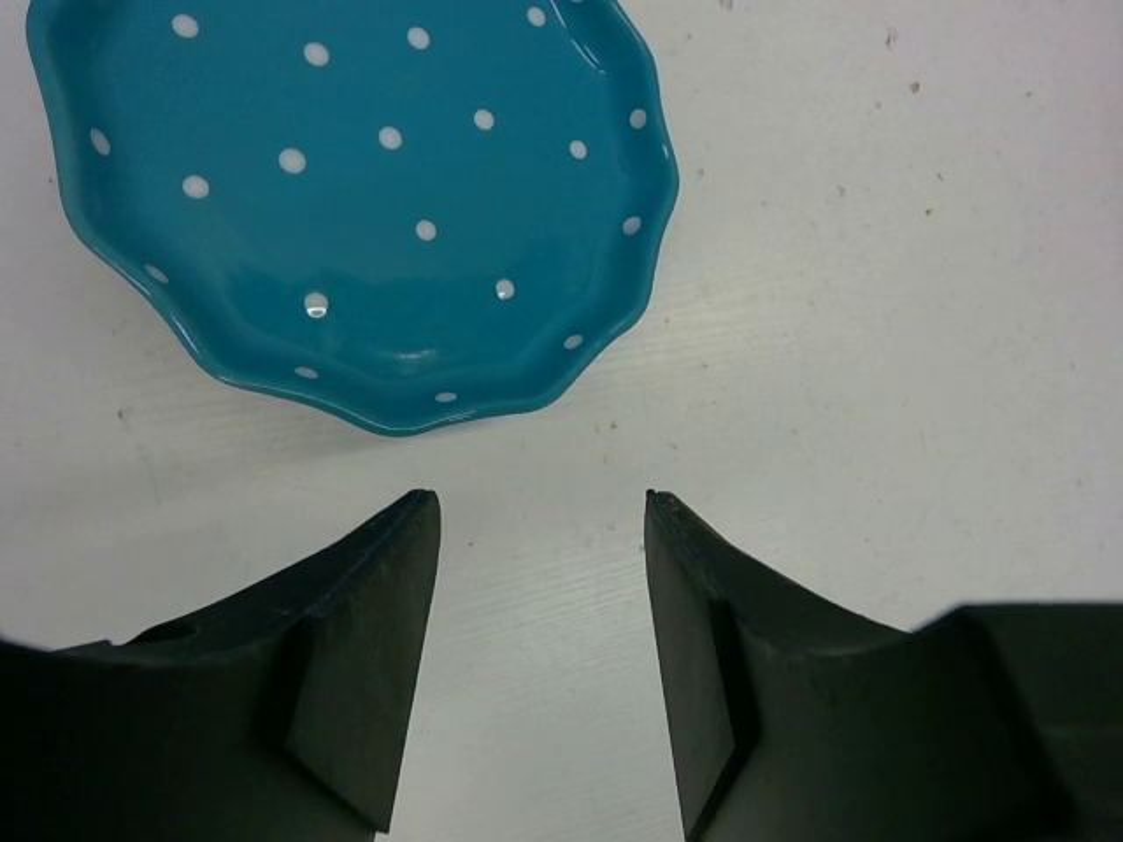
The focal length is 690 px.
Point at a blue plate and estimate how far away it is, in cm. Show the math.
Location: (392, 209)
Endpoints: (69, 216), (667, 216)
Span in the image = 667 - 69 = 598 px
Real span ≈ 18.4 cm
Depth = focal length * real span / span in the image = 690 * 18.4 / 598 = 21.2 cm
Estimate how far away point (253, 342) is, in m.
0.20
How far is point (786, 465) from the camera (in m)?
0.33
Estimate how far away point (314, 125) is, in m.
0.21
